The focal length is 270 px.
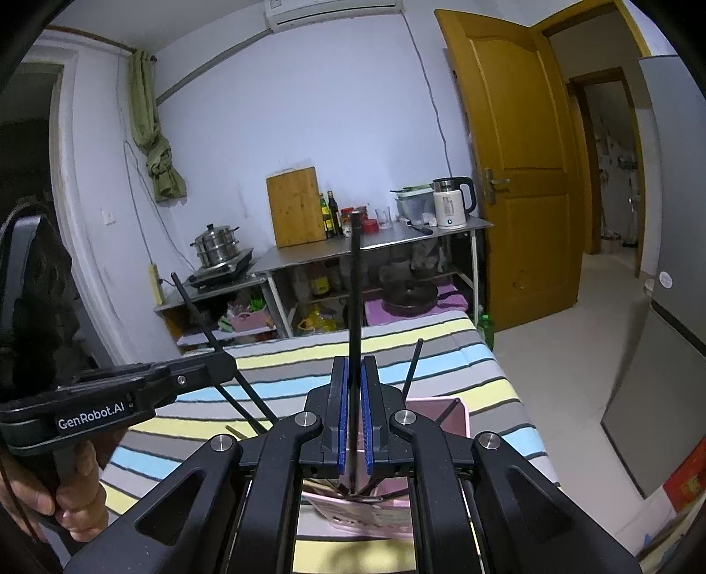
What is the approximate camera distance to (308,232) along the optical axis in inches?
60.96

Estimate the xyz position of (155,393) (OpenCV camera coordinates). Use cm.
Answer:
(-8.3, 4.1, 8.7)

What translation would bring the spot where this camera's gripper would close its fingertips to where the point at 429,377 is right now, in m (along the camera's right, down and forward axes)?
(0.134, 0.103, 0.308)

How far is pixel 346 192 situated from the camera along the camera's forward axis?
5.045 ft

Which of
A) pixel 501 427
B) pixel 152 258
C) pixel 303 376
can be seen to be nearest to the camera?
pixel 501 427

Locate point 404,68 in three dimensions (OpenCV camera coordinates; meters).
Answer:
(0.327, -1.396, 1.205)

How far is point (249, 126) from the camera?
134.7 cm

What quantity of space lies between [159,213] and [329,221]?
44.23 inches

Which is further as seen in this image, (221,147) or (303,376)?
(221,147)

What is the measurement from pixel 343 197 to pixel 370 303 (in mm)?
652

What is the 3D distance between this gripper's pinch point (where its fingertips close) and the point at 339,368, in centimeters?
2.2

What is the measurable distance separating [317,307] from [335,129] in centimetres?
110.0

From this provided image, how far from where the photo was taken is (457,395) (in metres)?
0.38

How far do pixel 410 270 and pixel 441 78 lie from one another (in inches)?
50.36

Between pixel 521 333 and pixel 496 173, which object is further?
pixel 521 333

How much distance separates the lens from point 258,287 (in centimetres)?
133.6

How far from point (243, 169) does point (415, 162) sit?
3.456 ft

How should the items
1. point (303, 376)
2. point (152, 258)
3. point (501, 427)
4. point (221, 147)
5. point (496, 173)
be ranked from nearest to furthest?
point (501, 427) → point (303, 376) → point (496, 173) → point (152, 258) → point (221, 147)

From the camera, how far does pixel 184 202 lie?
150.4 cm

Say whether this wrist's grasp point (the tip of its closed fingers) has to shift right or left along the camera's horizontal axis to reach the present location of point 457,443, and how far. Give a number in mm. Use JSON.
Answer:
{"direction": "right", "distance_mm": 31}

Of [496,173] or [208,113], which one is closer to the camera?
[496,173]

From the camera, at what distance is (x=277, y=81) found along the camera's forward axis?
123.4 cm

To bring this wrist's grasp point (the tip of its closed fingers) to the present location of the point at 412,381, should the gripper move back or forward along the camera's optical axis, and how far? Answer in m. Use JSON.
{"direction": "forward", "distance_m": 0.308}

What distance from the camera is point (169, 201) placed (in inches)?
57.68

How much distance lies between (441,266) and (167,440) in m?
1.56

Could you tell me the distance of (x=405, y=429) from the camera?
0.08 m

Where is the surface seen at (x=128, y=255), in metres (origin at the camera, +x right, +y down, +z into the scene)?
(-1.193, -0.214, 1.078)
